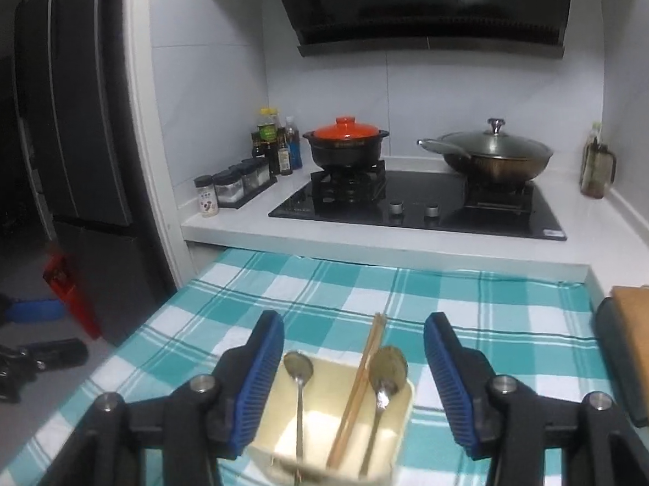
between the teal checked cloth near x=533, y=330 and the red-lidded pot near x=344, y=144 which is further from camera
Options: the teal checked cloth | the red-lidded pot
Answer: the red-lidded pot
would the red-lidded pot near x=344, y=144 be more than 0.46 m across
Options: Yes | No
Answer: No
